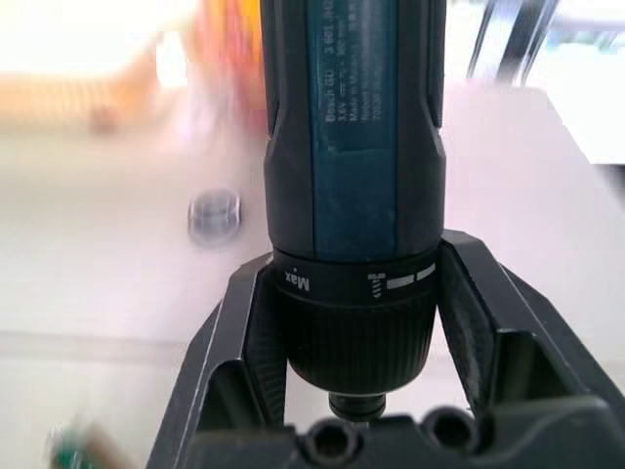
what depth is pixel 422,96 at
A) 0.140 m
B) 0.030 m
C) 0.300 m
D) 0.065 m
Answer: D) 0.065 m
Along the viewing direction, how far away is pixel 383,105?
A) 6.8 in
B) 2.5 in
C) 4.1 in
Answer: B) 2.5 in
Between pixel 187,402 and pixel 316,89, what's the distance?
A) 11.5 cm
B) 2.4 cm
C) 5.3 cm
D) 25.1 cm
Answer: C) 5.3 cm
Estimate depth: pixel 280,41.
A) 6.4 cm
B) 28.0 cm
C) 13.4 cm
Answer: A) 6.4 cm
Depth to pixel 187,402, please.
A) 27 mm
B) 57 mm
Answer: B) 57 mm
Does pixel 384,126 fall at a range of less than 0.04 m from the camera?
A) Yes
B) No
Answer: B) No
